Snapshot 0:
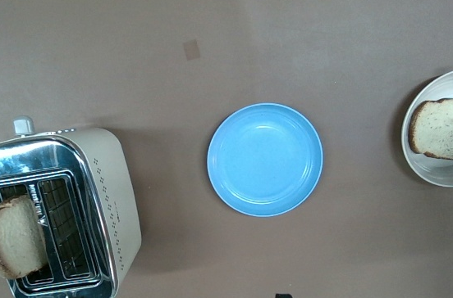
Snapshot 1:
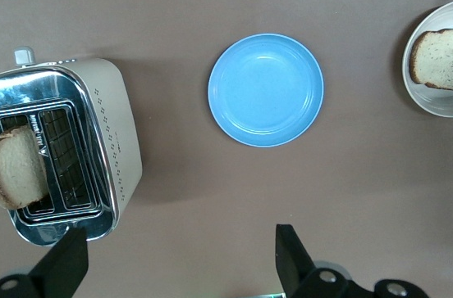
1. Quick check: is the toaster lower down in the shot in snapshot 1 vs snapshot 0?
no
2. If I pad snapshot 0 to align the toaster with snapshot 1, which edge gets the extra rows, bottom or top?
bottom
